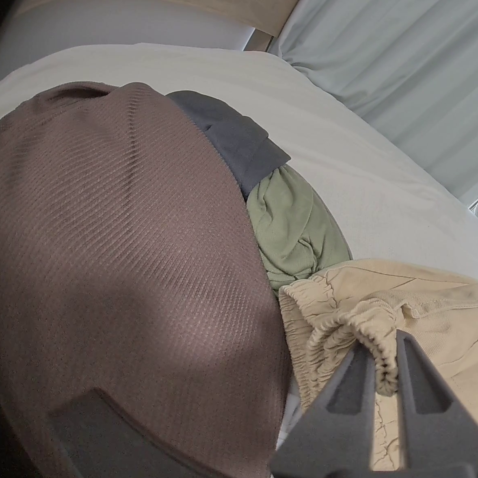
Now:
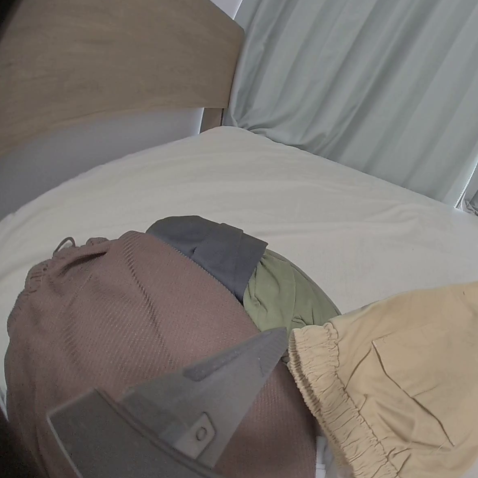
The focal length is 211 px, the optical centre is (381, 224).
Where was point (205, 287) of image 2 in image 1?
[208, 164]
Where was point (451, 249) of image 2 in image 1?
[461, 242]
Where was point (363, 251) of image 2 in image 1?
[382, 208]
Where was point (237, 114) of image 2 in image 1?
[285, 46]
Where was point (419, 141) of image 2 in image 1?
[456, 131]
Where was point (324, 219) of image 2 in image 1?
[349, 165]
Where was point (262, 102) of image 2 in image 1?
[314, 42]
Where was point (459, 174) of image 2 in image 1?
out of view
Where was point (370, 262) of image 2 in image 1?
[386, 221]
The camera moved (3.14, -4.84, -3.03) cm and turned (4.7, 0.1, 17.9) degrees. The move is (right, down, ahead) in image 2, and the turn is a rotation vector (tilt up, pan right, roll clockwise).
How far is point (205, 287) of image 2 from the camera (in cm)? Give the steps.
In image 1: (208, 164)
Lens distortion: too large to triangulate
Depth by eye ≈ 14.7 cm
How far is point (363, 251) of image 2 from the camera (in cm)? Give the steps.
In image 1: (382, 208)
Lens distortion: small
Without the rotation = (382, 208) rotated by (-4.7, -0.1, -17.9) degrees = (379, 226)
Shift in y = 226 − 251 = -25 px
Pixels from centre = 226 − 224 = 2 px
Depth = (focal length × move down − pixels from centre × move ahead) / shift = (211 × (-4.84) − 2 × (-3.03)) / (-25) = (-1021.24 − (-6.06)) / (-25) = -1015.18 / (-25) = 40.6 cm
